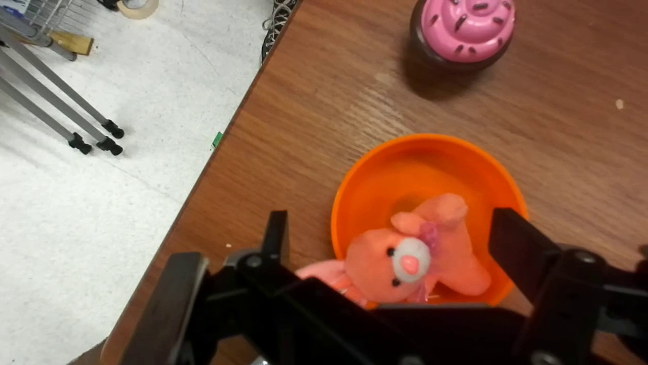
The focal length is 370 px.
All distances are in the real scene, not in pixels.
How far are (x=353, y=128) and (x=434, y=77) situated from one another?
55mm

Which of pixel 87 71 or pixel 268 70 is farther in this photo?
pixel 87 71

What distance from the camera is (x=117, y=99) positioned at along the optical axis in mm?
1029

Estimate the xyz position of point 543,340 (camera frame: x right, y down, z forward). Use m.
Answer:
(0.043, 0.031, 0.073)

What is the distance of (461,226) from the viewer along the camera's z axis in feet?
0.537

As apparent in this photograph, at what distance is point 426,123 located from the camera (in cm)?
21.1

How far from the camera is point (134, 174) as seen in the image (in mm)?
1002

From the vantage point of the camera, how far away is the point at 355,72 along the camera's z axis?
0.712 ft

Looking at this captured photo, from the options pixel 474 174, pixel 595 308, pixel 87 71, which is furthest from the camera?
pixel 87 71

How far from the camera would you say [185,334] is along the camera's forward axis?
0.280 feet

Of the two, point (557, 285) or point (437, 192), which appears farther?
point (437, 192)

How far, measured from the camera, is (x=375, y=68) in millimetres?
217

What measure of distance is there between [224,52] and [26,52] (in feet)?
1.453

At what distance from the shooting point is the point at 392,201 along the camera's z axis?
203mm

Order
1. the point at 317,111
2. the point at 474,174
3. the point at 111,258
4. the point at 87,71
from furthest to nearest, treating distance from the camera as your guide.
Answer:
1. the point at 87,71
2. the point at 111,258
3. the point at 317,111
4. the point at 474,174

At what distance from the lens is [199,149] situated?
39.59 inches

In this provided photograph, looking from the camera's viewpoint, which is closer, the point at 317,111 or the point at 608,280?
the point at 608,280

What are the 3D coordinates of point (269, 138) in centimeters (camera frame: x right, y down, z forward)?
(-3.1, -2.6, 21.5)

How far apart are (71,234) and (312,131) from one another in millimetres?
1031

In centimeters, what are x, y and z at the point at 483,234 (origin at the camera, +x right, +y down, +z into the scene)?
(8.4, 2.8, 19.5)

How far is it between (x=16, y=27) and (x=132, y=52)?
253mm

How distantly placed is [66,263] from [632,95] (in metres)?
1.176

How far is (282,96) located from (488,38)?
11.2 cm
